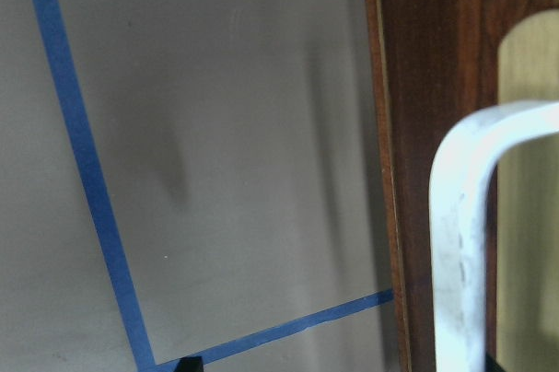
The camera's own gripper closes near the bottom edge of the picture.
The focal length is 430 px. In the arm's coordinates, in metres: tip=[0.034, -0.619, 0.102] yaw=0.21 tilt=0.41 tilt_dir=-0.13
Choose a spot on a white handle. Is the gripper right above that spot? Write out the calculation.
White handle: at (470, 153)
Spot straight below the gripper: (250, 267)
Gap right in the image ≈ 0.025 m
Gap up in the image ≈ 0.080 m
Image right, in the arm's axes = (cos(yaw), sin(yaw)) = (cos(0.21), sin(0.21)) = (0.978, 0.208)
Image up, in the arm's axes = (-sin(yaw), cos(yaw)) = (-0.208, 0.978)
Move = gap right × image right + gap up × image up = 0.025 × (0.978, 0.208) + 0.080 × (-0.208, 0.978) = (0.008, 0.083) m
New position = tip + move = (0.034, -0.619) + (0.008, 0.083) = (0.042, -0.536) m
Length of the move = √(0.008² + 0.083²) = 0.083 m
Lined up (within 0.02 m)? 0.083 ≥ 0.02, so no
